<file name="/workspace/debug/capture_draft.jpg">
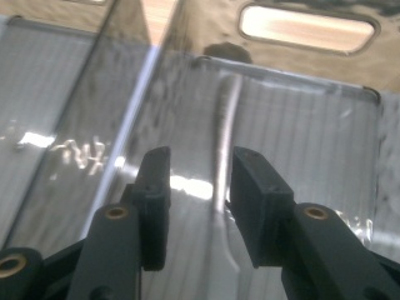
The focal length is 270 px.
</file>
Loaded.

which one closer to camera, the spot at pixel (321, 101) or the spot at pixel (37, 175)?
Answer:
The spot at pixel (37, 175)
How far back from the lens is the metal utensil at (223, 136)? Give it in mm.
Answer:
Approx. 211 mm
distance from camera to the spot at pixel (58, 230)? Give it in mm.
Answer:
Approx. 153 mm
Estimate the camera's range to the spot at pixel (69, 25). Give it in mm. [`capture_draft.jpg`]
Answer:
Approx. 245 mm
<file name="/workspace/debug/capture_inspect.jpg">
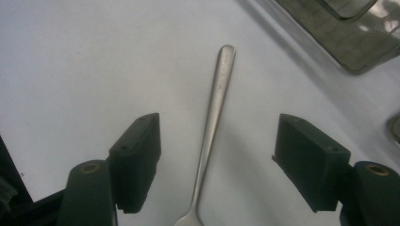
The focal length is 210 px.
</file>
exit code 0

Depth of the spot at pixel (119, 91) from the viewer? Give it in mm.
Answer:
Approx. 167 mm
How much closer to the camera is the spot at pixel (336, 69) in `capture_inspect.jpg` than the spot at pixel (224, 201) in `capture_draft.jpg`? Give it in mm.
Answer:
36 mm
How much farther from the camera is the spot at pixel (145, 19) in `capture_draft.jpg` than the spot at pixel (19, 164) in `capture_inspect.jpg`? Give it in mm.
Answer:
50 mm
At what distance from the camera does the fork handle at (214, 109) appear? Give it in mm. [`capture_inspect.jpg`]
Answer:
Approx. 159 mm
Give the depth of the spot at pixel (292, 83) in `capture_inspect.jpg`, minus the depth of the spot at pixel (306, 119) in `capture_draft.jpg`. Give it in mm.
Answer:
-57 mm
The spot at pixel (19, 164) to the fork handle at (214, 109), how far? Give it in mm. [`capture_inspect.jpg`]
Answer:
Approx. 161 mm
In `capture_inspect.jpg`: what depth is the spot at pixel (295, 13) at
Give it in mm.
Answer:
Approx. 160 mm
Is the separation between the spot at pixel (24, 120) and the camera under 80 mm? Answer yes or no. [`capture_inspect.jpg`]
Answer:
No
